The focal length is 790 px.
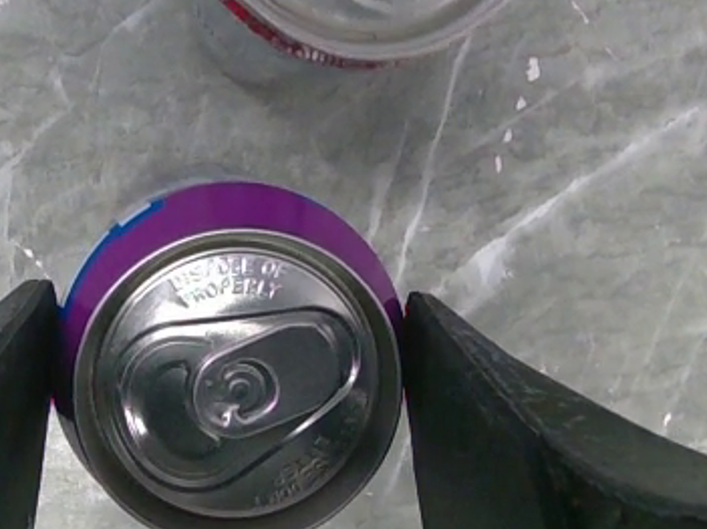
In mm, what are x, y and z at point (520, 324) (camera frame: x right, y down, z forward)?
(52, 19, 263)

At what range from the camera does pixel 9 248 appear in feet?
0.740

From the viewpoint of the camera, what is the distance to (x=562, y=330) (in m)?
0.266

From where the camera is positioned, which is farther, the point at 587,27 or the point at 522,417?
the point at 587,27

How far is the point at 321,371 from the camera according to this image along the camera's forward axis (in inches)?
5.03

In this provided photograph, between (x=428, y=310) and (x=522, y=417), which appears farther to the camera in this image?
(x=428, y=310)

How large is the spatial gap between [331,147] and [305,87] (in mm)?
20

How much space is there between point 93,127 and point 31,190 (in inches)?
1.04

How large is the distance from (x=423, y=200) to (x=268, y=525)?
0.448ft

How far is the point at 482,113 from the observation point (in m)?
0.246

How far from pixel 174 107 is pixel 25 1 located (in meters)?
0.053

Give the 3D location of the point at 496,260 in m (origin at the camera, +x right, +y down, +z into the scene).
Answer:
(0.044, -0.002, 0.257)

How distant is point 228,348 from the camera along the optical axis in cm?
12.3

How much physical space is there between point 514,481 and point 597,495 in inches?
0.81

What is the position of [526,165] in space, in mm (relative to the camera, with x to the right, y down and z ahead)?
(53, -31, 252)

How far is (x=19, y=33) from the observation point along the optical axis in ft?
0.701

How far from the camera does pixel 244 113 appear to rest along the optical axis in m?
0.232

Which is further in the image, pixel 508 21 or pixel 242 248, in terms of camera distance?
pixel 508 21

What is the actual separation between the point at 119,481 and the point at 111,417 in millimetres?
11

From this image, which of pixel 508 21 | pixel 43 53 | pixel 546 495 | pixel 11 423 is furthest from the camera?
pixel 508 21

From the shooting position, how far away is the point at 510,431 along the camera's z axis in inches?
3.62

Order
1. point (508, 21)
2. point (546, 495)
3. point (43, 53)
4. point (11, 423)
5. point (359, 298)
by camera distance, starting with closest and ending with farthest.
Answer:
point (546, 495) → point (11, 423) → point (359, 298) → point (43, 53) → point (508, 21)

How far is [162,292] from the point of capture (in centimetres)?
12.0
